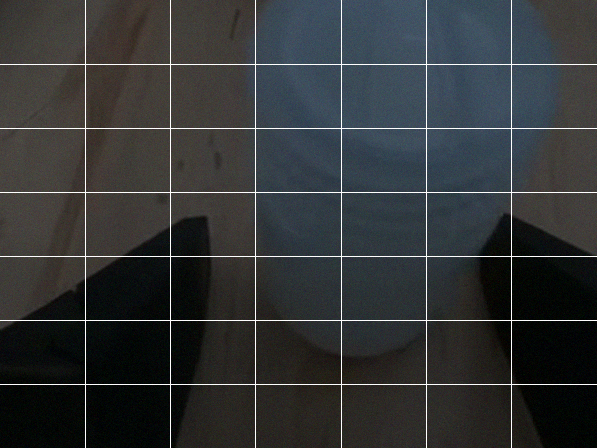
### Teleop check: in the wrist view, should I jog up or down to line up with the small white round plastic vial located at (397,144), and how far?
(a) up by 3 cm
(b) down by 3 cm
a

